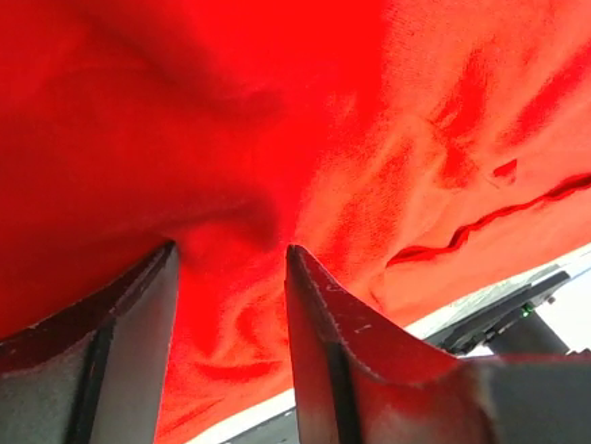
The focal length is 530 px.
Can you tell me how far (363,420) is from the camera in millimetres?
50

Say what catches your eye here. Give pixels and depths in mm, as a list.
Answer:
- red cloth (225, 26): 104 mm

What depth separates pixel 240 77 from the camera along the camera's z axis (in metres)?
0.116

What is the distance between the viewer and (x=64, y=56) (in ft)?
0.312

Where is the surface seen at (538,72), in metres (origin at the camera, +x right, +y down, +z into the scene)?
(0.086, -0.053, 0.191)

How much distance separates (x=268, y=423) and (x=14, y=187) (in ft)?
1.083

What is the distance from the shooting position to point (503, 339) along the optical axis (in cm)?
57.5

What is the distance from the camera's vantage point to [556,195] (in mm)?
334

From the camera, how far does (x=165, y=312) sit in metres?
0.130

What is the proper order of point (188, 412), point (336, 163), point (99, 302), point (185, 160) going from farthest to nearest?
point (188, 412) > point (336, 163) > point (185, 160) > point (99, 302)

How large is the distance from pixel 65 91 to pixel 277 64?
4.7 cm

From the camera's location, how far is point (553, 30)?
0.177 metres

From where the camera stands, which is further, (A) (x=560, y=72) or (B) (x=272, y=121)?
(A) (x=560, y=72)

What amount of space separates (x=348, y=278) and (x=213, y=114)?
0.109 m

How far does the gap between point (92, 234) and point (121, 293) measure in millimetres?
28

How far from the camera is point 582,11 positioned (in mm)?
177

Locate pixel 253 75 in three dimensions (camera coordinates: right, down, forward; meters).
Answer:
(-0.010, -0.033, 0.118)

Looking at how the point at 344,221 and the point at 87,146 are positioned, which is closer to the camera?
the point at 87,146
